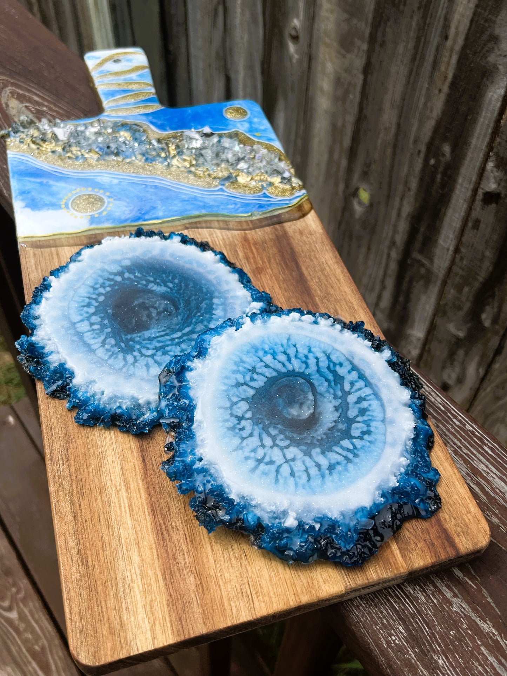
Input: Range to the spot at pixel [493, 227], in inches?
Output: Roughly 17.1 inches from the viewpoint.
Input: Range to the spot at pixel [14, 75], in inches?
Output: Roughly 17.5 inches from the viewpoint.
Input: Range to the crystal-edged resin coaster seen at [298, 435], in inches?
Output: Roughly 12.0 inches from the viewpoint.
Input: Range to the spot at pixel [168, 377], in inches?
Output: Roughly 12.4 inches from the viewpoint.
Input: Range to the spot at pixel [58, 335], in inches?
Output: Roughly 13.1 inches from the viewpoint.
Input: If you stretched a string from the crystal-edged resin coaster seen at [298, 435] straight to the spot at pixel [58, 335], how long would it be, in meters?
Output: Roughly 0.104 meters in a straight line.
